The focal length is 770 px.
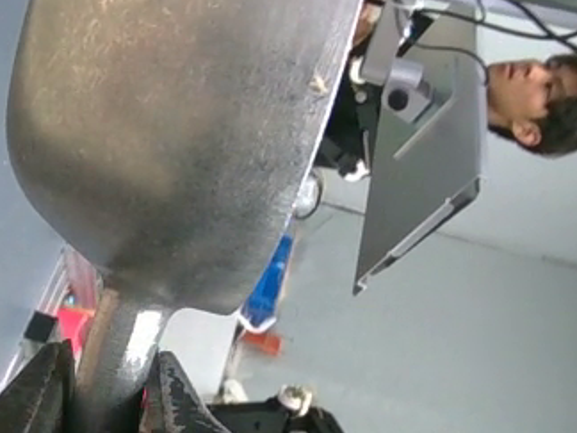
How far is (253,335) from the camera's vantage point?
125.97 inches

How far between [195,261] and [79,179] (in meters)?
0.017

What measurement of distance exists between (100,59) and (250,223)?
25mm

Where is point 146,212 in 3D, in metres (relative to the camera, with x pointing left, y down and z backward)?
(0.016, 0.000, -0.085)

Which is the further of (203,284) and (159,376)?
(159,376)

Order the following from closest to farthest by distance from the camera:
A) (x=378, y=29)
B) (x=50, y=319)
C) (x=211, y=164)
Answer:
(x=211, y=164), (x=50, y=319), (x=378, y=29)

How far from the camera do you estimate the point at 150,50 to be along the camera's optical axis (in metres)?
0.083

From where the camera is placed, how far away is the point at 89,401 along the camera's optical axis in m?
0.099

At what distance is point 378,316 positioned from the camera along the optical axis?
3369mm

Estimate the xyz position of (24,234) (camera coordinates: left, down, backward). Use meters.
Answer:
(0.224, 0.015, -0.621)

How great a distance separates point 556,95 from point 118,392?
181.1cm

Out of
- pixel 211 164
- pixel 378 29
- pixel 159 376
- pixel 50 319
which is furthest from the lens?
pixel 378 29

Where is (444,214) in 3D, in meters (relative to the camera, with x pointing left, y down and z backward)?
(-0.141, -0.001, -0.755)

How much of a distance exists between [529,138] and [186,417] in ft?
6.120

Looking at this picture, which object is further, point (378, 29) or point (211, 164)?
point (378, 29)

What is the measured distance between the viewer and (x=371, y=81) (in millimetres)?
934

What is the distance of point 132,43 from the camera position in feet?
0.272

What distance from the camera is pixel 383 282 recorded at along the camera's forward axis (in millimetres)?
3460

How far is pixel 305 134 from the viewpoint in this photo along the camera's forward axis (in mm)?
87

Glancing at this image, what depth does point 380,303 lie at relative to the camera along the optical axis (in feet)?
11.174
